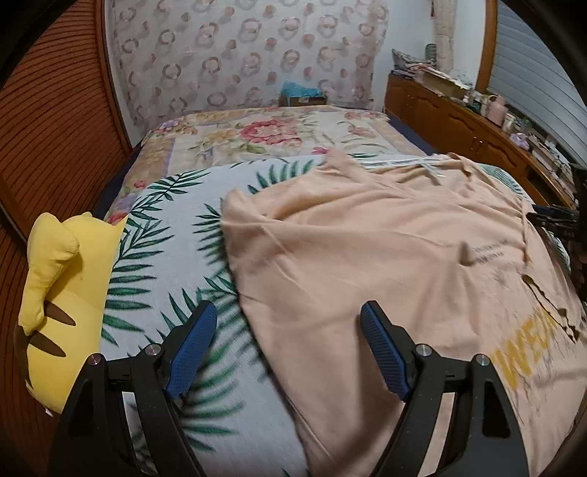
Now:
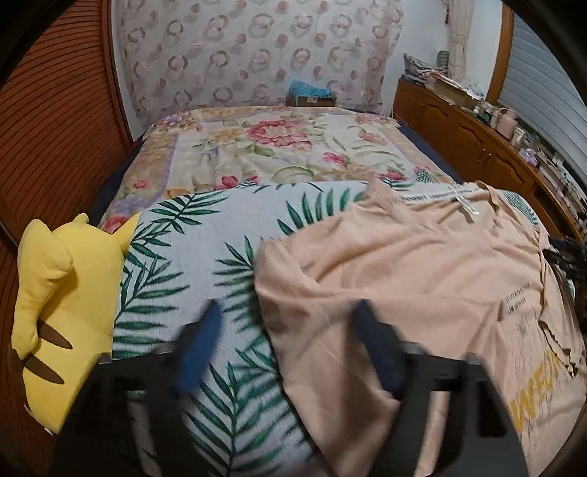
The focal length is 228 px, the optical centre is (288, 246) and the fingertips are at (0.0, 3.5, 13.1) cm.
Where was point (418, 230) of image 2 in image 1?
[374, 187]
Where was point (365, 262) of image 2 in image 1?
[318, 208]
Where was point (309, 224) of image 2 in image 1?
[273, 185]
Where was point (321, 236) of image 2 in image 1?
[281, 192]
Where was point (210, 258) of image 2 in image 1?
[191, 215]
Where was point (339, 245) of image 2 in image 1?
[294, 195]
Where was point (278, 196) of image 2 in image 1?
[250, 168]
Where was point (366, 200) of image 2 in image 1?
[324, 165]
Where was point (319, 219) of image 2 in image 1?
[282, 181]
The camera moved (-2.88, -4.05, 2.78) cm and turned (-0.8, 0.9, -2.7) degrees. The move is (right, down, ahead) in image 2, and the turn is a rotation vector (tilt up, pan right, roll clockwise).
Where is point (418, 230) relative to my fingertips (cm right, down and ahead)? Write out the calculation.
Same point in image 1: (374, 187)
Lens distortion: too large to triangulate
Estimated depth ≈ 17.0 cm
Right of the camera ≈ 11.0 cm
Down from the camera ≈ -1.4 cm
Offset = (right, down, depth) − fingertips = (11.0, -1.4, 17.0) − (0.0, 3.5, 13.1) = (11.0, -4.9, 3.9) cm
Is that point where the fingertips would close? no
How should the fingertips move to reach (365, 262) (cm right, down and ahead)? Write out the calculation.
Same point in image 1: (318, 208)
Lens distortion: small
With the camera's turn undone = (318, 208) rotated by (0.8, -0.9, 2.7) degrees = (316, 206)
Disparity in y = 206 − 262 = -56 px
Pixels from centre = 206 − 246 = -40 px
Depth = (focal length × move down − pixels from centre × move ahead) ÷ disparity = (228 × (-4.05) − (-40) × 2.78) ÷ (-56) = (-923.4 − (-111.2)) ÷ (-56) = -812.2 ÷ (-56) = 14.5 cm
Right of the camera ≈ 5.2 cm
Down from the camera ≈ 1.0 cm
Offset = (right, down, depth) − fingertips = (5.2, 1.0, 14.5) − (0.0, 3.5, 13.1) = (5.2, -2.5, 1.4) cm
Is that point where the fingertips would close? no
